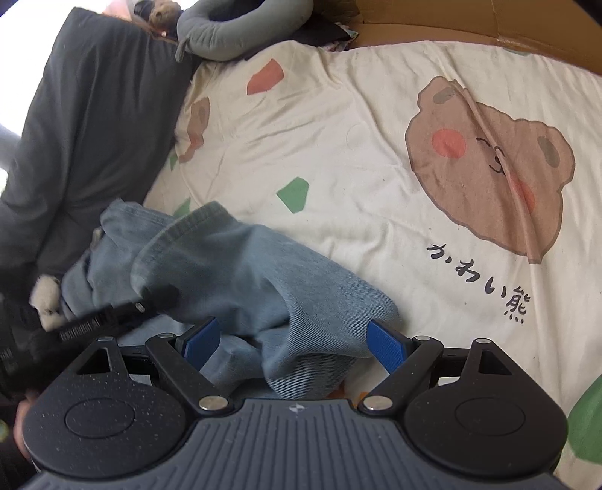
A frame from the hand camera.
depth margin the point at [413, 92] over the point at [386, 291] - 0.05 metres
the point at [133, 80] range from camera - 0.42 metres
camera range to the point at [453, 291] - 0.19 metres
